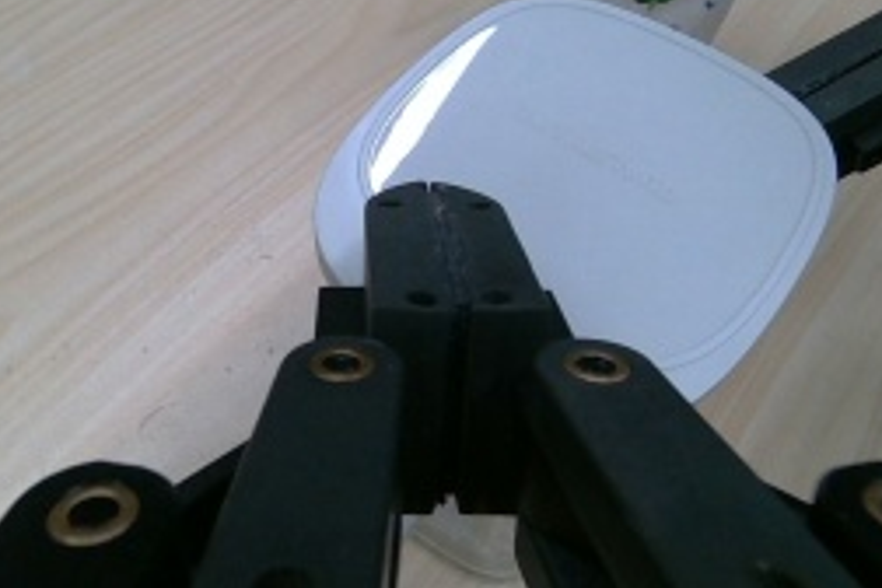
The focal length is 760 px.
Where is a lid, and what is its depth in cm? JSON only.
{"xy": [652, 162], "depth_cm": 12.8}
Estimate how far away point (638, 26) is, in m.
0.153
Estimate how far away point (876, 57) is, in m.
0.158
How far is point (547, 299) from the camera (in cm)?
8.6
